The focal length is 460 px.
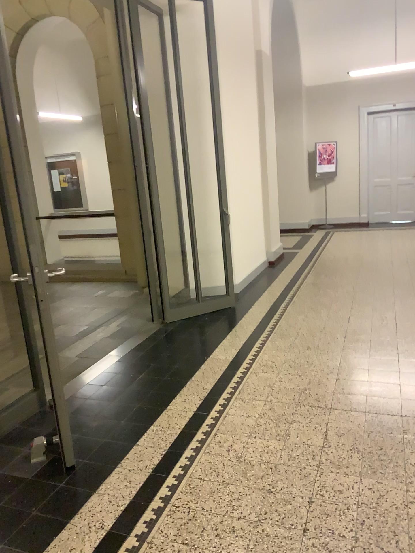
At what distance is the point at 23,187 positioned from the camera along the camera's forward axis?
9.71 ft

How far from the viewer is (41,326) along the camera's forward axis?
7.36ft

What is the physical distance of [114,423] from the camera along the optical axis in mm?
2818

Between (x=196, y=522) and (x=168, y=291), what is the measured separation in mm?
3019

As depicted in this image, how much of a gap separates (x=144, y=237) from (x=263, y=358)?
68.0 inches

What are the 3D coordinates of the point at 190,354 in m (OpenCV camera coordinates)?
(-0.14, 0.70, 3.82)

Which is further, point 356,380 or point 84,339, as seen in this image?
point 84,339

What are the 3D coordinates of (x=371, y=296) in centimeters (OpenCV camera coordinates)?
(175, 27, 487)

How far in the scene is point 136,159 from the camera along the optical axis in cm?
430

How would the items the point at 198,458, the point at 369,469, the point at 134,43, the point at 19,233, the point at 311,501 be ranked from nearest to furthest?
the point at 311,501 → the point at 369,469 → the point at 198,458 → the point at 19,233 → the point at 134,43

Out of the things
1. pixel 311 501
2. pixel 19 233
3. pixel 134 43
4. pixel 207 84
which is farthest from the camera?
pixel 207 84

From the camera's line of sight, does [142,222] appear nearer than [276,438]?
No

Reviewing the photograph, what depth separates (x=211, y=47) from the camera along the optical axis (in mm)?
4434

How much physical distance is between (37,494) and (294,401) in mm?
1551

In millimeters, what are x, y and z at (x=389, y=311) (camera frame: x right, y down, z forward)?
(1734, 386, 4367)

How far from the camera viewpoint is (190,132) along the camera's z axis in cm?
452

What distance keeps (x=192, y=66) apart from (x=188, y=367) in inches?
111

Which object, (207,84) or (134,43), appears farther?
(207,84)

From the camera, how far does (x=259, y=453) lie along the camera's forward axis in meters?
2.41

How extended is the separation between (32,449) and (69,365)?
1.23m

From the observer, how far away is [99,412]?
2.95 meters

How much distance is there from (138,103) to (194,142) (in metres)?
0.68

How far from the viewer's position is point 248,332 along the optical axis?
415 cm
